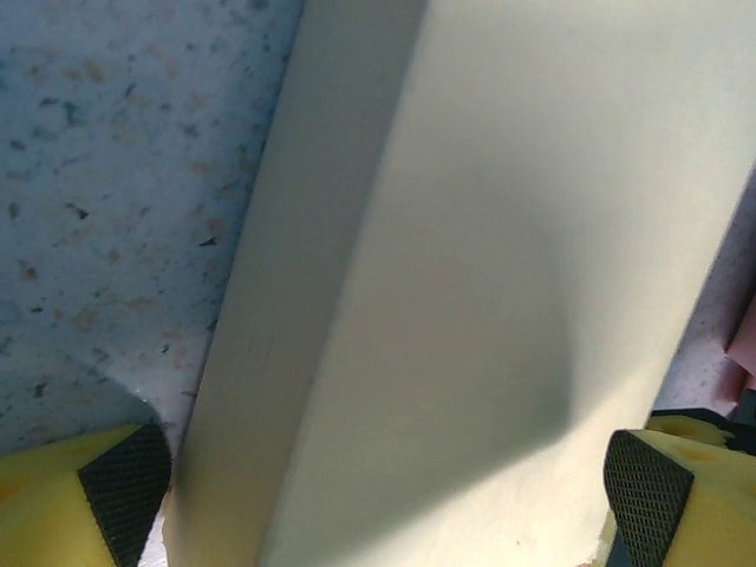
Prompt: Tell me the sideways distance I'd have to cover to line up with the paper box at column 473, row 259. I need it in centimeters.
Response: right by 1.4 cm

